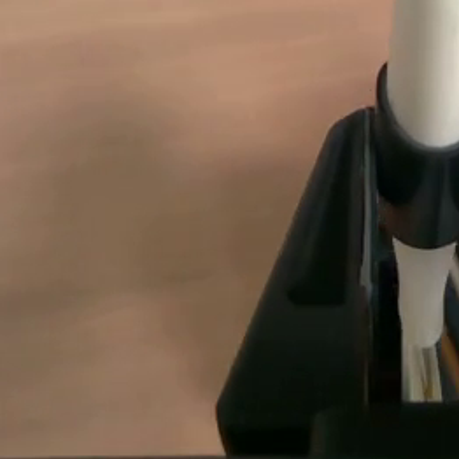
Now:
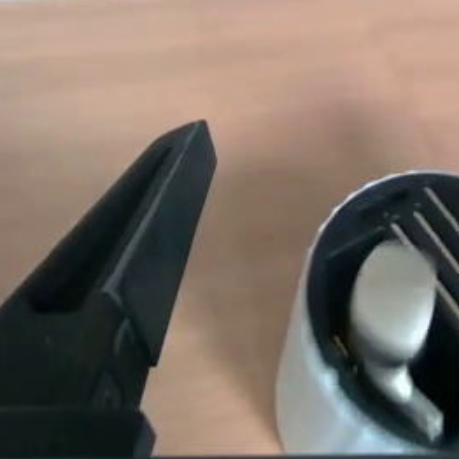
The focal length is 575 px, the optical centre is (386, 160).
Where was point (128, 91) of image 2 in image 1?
[143, 72]
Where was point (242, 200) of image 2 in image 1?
[264, 193]
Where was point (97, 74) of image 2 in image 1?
[110, 54]
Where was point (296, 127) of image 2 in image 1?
[327, 108]
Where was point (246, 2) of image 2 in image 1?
out of view
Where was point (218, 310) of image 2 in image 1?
[233, 321]
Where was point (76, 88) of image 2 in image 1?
[87, 70]
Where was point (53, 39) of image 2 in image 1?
[65, 16]
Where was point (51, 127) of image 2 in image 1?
[59, 113]
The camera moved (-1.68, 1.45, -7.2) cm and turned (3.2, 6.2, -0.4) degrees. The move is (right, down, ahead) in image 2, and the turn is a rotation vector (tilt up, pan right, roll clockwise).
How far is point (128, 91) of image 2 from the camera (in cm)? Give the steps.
Same point in image 1: (143, 72)
Lens distortion: small
Corrected for the turn = (143, 72) rotated by (-3.2, -6.2, 0.4) degrees = (69, 99)
Disparity in x = 69 - 128 = -59 px
Pixels from centre = 69 - 386 = -317 px
Depth = (focal length * move right - pixels from centre * move ahead) / disparity = (575 * (-1.68) - (-317) * (-7.2)) / (-59) = (-966 - 2282.4) / (-59) = -3248.4 / (-59) = 55.1 cm
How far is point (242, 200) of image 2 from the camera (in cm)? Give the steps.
Same point in image 1: (264, 193)
Lens distortion: small
Corrected for the turn = (264, 193) rotated by (-3.2, -6.2, 0.4) degrees = (196, 226)
Disparity in x = 196 - 242 = -46 px
Pixels from centre = 196 - 386 = -190 px
Depth = (focal length * move right - pixels from centre * move ahead) / disparity = (575 * (-1.68) - (-190) * (-7.2)) / (-46) = (-966 - 1368) / (-46) = -2334 / (-46) = 50.7 cm
